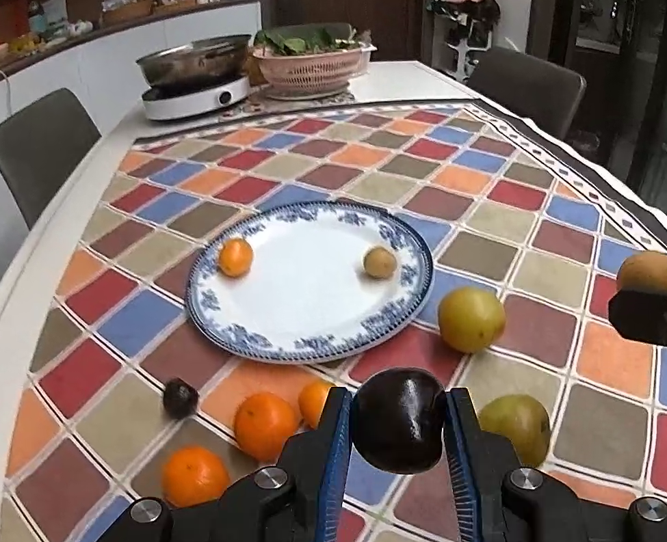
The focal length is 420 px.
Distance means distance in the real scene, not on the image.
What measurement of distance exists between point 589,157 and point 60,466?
7.407 feet

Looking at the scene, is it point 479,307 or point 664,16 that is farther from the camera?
point 664,16

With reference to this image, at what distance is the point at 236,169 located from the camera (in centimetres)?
58.1

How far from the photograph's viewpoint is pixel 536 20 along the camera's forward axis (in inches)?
61.90

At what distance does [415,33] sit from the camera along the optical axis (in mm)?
2235

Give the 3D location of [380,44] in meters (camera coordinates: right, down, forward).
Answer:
(0.237, -1.379, 2.286)

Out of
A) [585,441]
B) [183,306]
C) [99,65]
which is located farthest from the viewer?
[99,65]

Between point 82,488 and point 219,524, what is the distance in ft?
0.793

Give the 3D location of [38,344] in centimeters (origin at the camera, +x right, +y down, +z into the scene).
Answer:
(-29.1, 6.5, 33.2)

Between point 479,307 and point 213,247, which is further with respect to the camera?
point 213,247

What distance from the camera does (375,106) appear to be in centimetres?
79.2

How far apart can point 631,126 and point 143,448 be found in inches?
72.40

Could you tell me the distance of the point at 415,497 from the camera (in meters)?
0.214

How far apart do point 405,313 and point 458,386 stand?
7.0 centimetres

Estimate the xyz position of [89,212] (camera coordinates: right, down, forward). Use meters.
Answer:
(-0.355, -0.086, 0.531)

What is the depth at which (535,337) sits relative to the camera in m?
0.301

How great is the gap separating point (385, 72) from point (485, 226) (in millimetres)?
823

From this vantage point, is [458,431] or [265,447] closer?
[458,431]

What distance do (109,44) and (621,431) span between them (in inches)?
86.74

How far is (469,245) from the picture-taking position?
403 mm

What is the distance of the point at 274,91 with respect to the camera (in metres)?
0.859

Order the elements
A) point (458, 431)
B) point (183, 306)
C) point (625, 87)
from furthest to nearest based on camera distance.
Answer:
1. point (625, 87)
2. point (183, 306)
3. point (458, 431)

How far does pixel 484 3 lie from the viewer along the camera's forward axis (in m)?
1.815
